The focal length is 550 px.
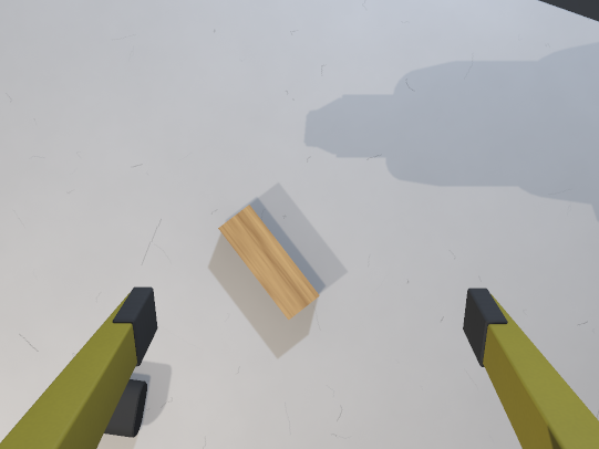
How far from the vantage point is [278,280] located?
38.7cm

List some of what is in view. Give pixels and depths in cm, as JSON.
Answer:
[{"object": "charger", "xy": [128, 410], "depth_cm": 37.8}, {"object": "block", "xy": [268, 262], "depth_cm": 38.8}]

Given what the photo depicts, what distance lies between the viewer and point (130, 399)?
379 millimetres

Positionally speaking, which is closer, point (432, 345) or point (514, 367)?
point (514, 367)

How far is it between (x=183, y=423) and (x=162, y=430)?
1.6cm

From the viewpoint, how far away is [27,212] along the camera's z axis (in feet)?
1.347

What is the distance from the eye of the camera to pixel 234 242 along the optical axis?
1.276ft

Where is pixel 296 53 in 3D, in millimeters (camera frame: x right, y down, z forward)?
(-2, -131, 420)

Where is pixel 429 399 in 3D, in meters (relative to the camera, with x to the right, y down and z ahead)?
(0.094, 0.128, 0.401)

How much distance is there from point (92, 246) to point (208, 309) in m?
0.097

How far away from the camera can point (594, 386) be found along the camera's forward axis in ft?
1.317

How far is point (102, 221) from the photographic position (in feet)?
1.346

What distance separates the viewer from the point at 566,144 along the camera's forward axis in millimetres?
415

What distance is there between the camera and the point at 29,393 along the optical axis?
40.0cm

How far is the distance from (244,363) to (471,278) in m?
0.179

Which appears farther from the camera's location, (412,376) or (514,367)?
(412,376)
